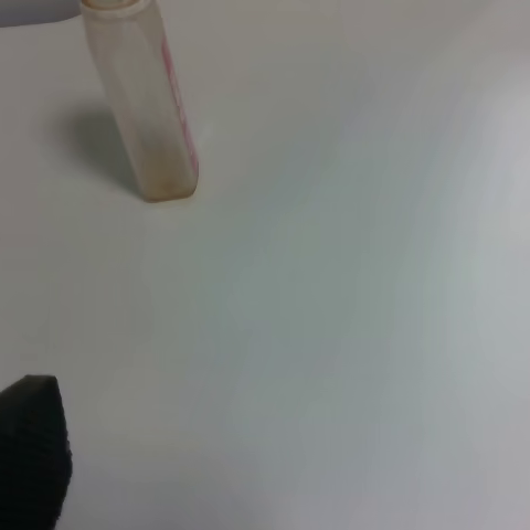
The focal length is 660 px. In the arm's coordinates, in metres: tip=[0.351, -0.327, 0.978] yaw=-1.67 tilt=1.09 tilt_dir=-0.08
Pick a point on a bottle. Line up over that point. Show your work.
Bottle: at (145, 102)
Going straight down, the gripper lands: below the image
Gap right in the image ~ -0.110 m
Gap up in the image ~ 0.274 m
Image right, in the arm's axes = (cos(yaw), sin(yaw)) = (cos(-1.67), sin(-1.67)) = (-0.099, -0.995)
Image up, in the arm's axes = (-sin(yaw), cos(yaw)) = (0.995, -0.099)
Move = gap right * image right + gap up * image up = -0.110 * (-0.099, -0.995) + 0.274 * (0.995, -0.099) = (0.284, 0.082) m
Target = tip + move = (0.351, -0.327) + (0.284, 0.082) = (0.635, -0.245) m
Distance to move = sqrt(0.284**2 + 0.082**2) = 0.296 m
Already lined up (within 0.02 m)? 0.296 >= 0.02, so no
